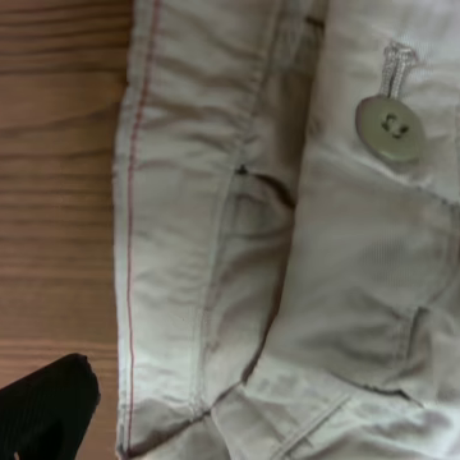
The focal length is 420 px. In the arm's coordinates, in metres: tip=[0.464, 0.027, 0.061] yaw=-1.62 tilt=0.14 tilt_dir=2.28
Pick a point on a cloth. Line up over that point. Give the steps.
Cloth: pixel (339, 276)
Spot straight below the gripper: (308, 234)
Gap right in the picture ≈ 0.012 m
Gap up in the picture ≈ -0.018 m
Picture right, in the arm's axes = (cos(yaw), sin(yaw)) = (cos(-1.62), sin(-1.62)) = (-0.049, -0.999)
Picture up, in the arm's axes = (-sin(yaw), cos(yaw)) = (0.999, -0.049)
Move = gap right × picture right + gap up × picture up = 0.012 × (-0.049, -0.999) + (-0.018) × (0.999, -0.049) = (-0.019, -0.011) m
Target = tip + move = (0.464, 0.027) + (-0.019, -0.011) = (0.445, 0.016) m
Length of the move = √((-0.019)² + (-0.011)²) = 0.022 m
Lined up before the move (within 0.02 m)? 0.022 ≥ 0.02, so no
